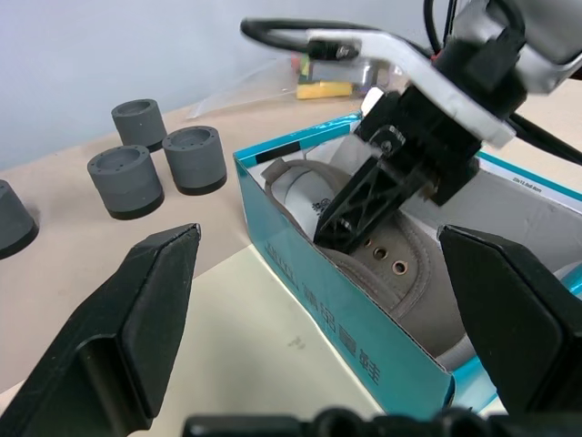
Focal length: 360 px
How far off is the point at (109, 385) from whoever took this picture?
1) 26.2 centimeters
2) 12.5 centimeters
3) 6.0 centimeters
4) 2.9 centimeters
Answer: 3)
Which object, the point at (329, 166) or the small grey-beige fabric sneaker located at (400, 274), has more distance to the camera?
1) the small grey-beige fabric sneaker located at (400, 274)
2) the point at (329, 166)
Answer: 2)
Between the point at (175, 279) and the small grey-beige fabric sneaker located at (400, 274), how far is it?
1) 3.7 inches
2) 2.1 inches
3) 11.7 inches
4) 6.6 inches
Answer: 4)
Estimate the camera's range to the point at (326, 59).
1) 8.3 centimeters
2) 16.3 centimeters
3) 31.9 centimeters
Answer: 2)
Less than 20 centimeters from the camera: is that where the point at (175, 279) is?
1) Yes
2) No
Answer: 1)
